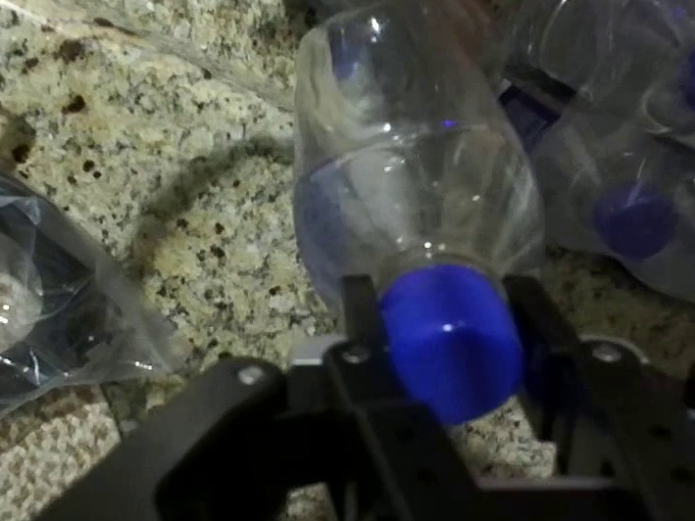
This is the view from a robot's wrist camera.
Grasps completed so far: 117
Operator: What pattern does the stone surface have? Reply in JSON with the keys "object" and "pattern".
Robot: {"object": "stone surface", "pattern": "speckled"}
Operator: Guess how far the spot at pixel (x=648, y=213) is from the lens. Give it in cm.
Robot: 30.4 centimetres
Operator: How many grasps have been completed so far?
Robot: 117 grasps
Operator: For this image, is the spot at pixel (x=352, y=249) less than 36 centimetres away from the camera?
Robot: yes
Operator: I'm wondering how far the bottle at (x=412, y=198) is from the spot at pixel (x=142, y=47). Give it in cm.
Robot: 19.2 centimetres
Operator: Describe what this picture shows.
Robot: A black gripper is positioned around the blue cap of a clear plastic bottle on a stone surface, with more clear plastic items nearby.
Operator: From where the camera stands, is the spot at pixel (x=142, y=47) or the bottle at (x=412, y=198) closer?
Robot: the bottle at (x=412, y=198)
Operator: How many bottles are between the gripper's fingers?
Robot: There is one bottle between the gripper's fingers.
